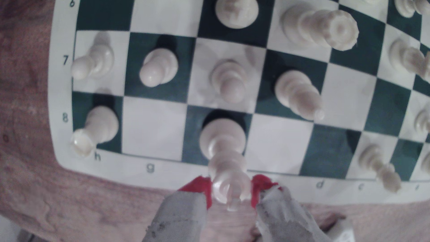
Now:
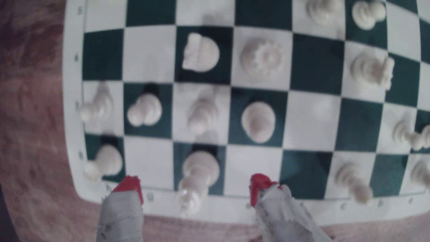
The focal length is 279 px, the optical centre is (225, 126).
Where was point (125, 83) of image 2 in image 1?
[132, 35]
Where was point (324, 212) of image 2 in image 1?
[341, 193]
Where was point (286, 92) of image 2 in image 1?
[326, 64]
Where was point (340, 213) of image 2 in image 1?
[357, 193]
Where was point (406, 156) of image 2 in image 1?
[422, 144]
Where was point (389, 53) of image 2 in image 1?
[422, 44]
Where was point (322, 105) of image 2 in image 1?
[358, 83]
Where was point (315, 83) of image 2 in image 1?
[355, 58]
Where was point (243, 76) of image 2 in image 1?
[281, 40]
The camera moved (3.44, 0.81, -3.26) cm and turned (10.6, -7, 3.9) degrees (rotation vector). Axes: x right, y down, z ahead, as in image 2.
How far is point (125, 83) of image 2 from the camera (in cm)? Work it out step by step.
Match in image 1: (132, 35)
Lens distortion: too large to triangulate
Estimated depth: about 18.3 cm
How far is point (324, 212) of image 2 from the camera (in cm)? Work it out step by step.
Match in image 1: (341, 193)
Lens distortion: too large to triangulate
Estimated depth: about 19.1 cm
